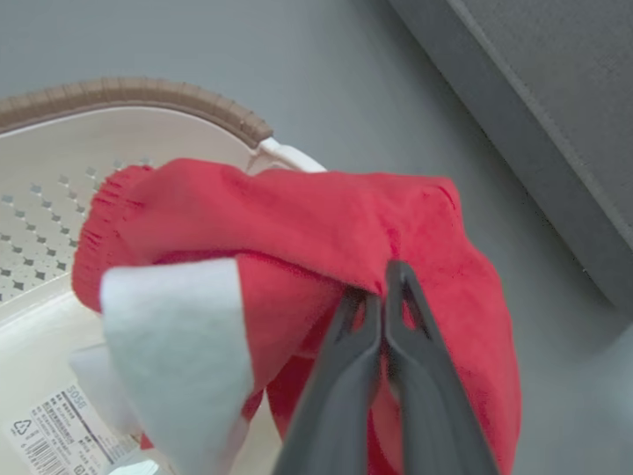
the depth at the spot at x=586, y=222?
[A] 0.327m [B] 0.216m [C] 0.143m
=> [A]
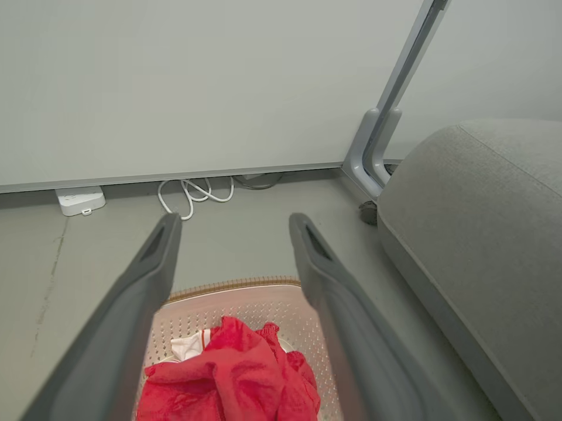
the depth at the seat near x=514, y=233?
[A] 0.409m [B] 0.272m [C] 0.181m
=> [A]
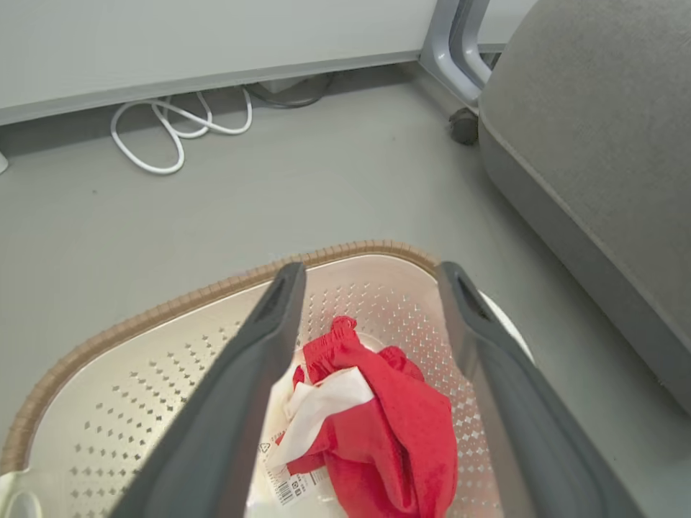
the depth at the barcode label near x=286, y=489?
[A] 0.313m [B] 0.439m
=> [A]
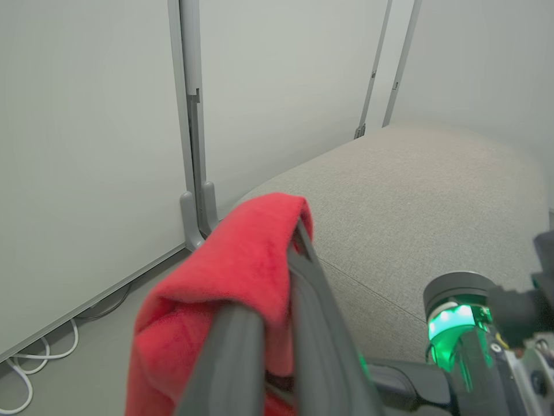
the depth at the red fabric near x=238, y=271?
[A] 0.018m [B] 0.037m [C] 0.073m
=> [C]
